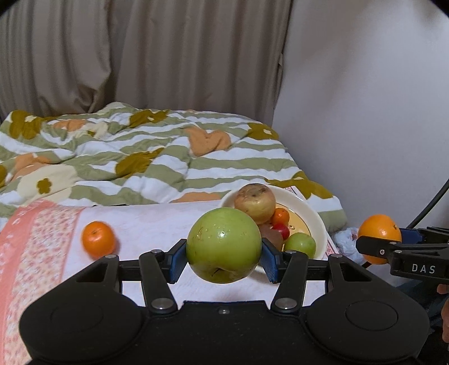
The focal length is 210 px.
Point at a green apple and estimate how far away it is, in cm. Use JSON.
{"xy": [223, 248], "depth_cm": 12.0}
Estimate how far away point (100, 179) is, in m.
0.662
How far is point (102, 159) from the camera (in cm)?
72.5
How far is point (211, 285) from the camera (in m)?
0.279
